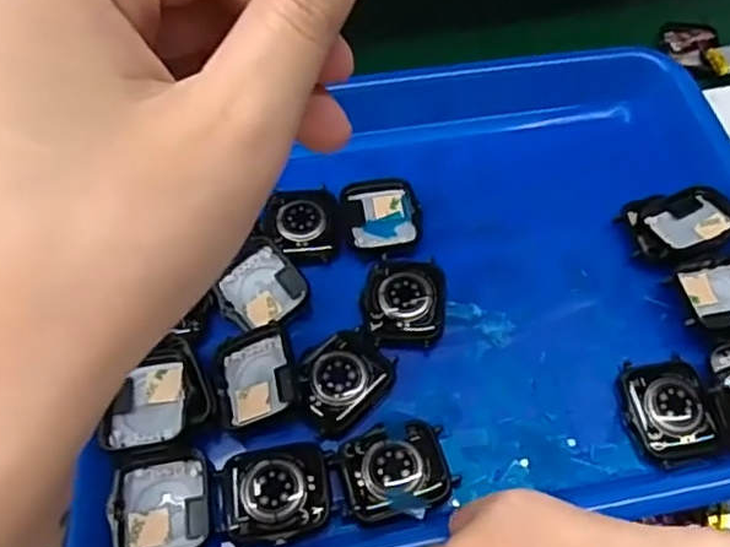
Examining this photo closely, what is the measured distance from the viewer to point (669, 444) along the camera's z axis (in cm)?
28.7

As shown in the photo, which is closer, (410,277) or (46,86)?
(46,86)

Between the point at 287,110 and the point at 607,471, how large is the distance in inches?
8.73

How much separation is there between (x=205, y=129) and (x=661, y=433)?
24.0 cm

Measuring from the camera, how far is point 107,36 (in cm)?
12.7

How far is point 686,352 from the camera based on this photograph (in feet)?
1.015

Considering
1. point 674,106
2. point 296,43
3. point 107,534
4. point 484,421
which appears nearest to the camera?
point 296,43

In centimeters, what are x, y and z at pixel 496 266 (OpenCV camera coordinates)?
(6.5, -0.3, 34.6)

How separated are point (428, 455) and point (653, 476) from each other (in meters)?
0.093

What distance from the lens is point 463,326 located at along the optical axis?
1.068ft

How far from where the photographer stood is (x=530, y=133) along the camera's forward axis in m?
0.395

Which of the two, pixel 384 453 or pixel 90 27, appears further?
pixel 384 453

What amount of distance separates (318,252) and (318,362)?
0.198 ft

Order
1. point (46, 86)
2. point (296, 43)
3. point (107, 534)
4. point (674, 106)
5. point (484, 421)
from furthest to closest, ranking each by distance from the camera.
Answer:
point (674, 106), point (484, 421), point (107, 534), point (296, 43), point (46, 86)

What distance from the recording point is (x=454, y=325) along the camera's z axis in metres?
0.325

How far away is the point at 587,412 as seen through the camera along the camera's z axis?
0.993ft

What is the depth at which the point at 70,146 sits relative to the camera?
120 mm

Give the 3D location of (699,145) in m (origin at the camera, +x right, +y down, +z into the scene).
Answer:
(0.175, -0.067, 0.362)

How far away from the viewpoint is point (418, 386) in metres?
0.313

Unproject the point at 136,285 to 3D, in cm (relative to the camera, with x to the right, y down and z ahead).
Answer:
(-3.9, 0.2, 12.2)

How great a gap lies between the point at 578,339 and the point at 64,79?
0.257 m

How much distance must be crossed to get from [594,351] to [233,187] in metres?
0.232

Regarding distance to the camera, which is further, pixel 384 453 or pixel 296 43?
pixel 384 453
